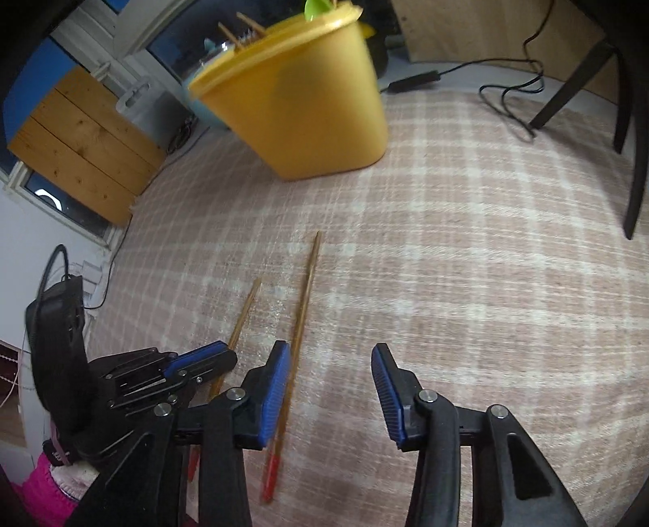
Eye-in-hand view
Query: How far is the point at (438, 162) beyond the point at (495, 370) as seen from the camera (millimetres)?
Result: around 66 millimetres
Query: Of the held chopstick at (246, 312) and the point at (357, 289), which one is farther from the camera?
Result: the held chopstick at (246, 312)
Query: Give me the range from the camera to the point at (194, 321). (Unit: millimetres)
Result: around 227 millimetres
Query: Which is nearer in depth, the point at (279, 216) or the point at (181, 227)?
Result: the point at (279, 216)
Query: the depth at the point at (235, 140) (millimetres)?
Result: around 342 millimetres
